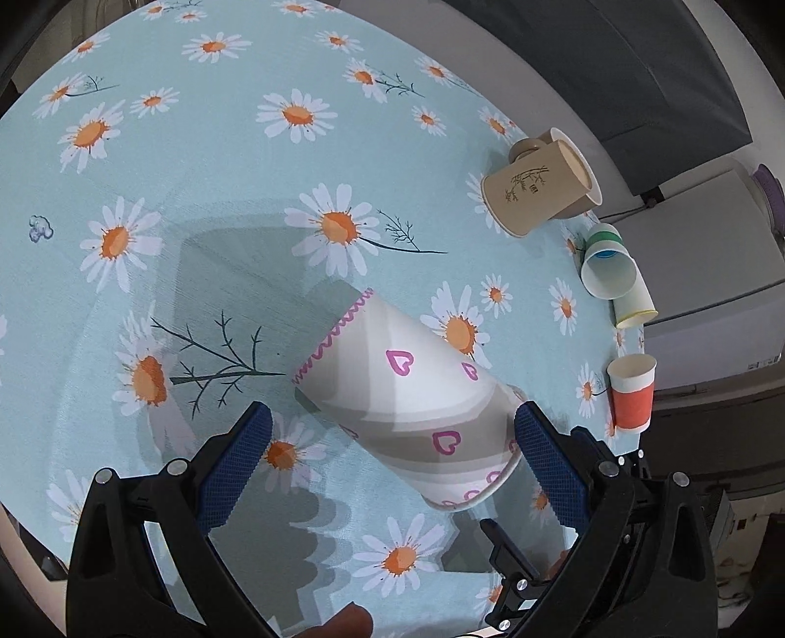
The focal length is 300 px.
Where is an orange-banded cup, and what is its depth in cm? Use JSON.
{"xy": [631, 373], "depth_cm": 27.4}
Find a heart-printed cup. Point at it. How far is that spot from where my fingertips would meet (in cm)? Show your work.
Where the fingertips would meet: at (390, 398), depth ≈ 13.1 cm
Heart-printed cup: at (412, 399), depth ≈ 10.3 cm
Ahead = object depth - fingertip depth = 10.3 - 13.1 = -2.8 cm
Right of the fingertips ≈ 0.8 cm
Down from the fingertips ≈ -0.7 cm
Distance = √(ahead² + right² + down²) = √((-2.8)² + 0.8² + (-0.7)²) = 3.0 cm
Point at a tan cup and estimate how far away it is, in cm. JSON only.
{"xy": [546, 178], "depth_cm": 19.8}
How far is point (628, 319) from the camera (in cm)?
35.2
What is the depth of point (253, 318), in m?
0.138
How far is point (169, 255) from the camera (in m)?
0.120
